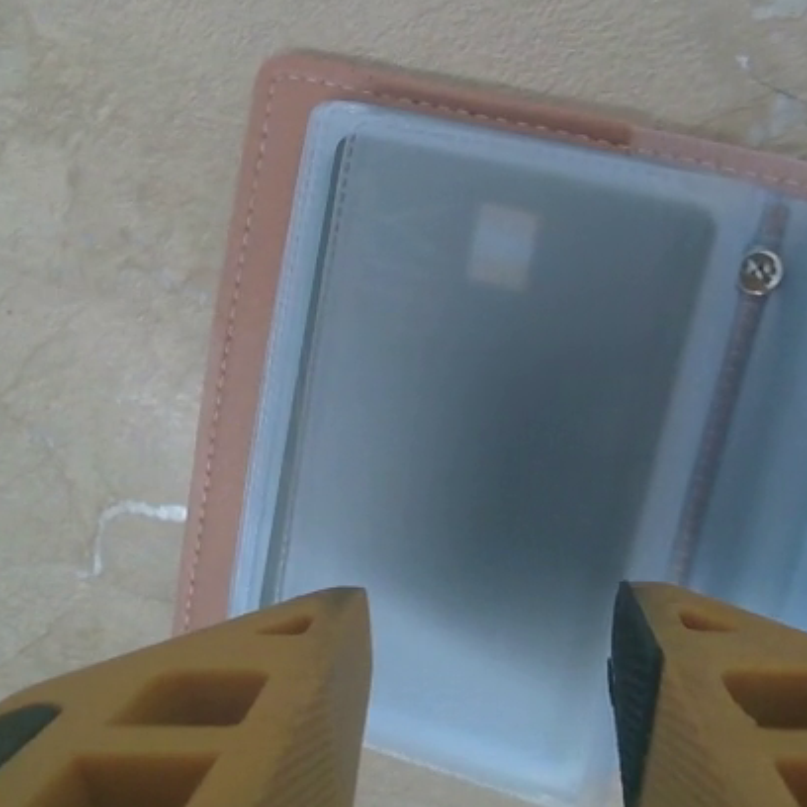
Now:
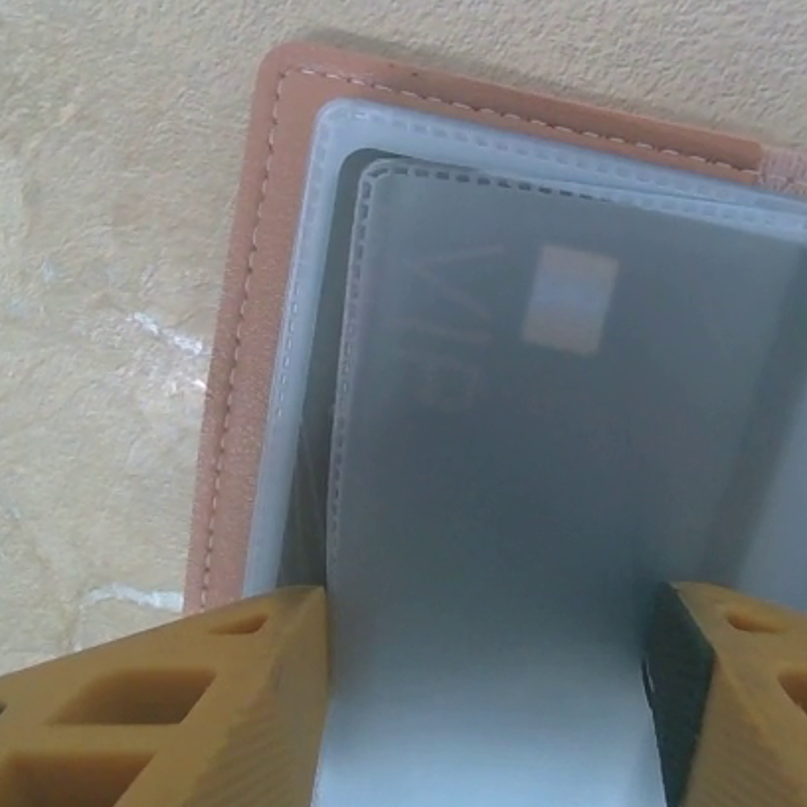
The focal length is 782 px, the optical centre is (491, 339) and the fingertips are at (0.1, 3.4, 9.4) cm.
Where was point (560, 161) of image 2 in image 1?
[481, 141]
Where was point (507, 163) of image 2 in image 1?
[441, 143]
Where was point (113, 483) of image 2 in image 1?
[130, 414]
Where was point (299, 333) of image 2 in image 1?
[294, 284]
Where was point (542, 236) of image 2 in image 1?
[480, 196]
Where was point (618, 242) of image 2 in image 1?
[538, 201]
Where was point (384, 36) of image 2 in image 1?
[349, 51]
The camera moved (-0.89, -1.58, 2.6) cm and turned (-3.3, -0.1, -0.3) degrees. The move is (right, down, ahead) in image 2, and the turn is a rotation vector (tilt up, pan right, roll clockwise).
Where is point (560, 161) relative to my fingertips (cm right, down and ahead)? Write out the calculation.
Match in image 1: (481, 141)
Lens distortion: small
Corrected for the turn = (481, 141) rotated by (3.3, 0.1, 0.3) degrees = (483, 92)
Disparity in x = 483 - 560 = -77 px
Pixels from centre = 483 - 491 = -8 px
Depth = (focal length · move right - pixels from centre · move ahead) / disparity = (782 · (-0.89) - (-8) · 2.6) / (-77) = (-695.98 - (-20.8)) / (-77) = -675.18 / (-77) = 8.8 cm
Right of the camera = (x - centre x) · depth / focal length = (560 - 491) · 8.8 / 782 = 0.8 cm
Down from the camera = (y - centre y) · depth / focal length = (161 - 339) · 8.8 / 782 = -2.0 cm
Offset = (right, down, depth) - fingertips = (0.8, -2.0, 8.8) - (0.1, 3.4, 9.4) = (0.7, -5.4, -0.6) cm
If I closed now, would that point be between the fingertips? no
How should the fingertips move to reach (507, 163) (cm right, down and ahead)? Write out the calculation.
Match in image 1: (441, 143)
Lens distortion: small
Corrected for the turn = (441, 143) rotated by (3.3, 0.1, 0.3) degrees = (443, 94)
Disparity in y = 94 - 163 = -69 px
Pixels from centre = 94 - 339 = -245 px
Depth = (focal length · move down - pixels from centre · move ahead) / disparity = (782 · (-1.58) - (-245) · 2.6) / (-69) = (-1235.56 - (-637)) / (-69) = -598.56 / (-69) = 8.7 cm
Right of the camera = (x - centre x) · depth / focal length = (507 - 491) · 8.7 / 782 = 0.2 cm
Down from the camera = (y - centre y) · depth / focal length = (163 - 339) · 8.7 / 782 = -2.0 cm
Offset = (right, down, depth) - fingertips = (0.2, -2.0, 8.7) - (0.1, 3.4, 9.4) = (0.1, -5.4, -0.7) cm
If I closed now, would that point be between the fingertips? no
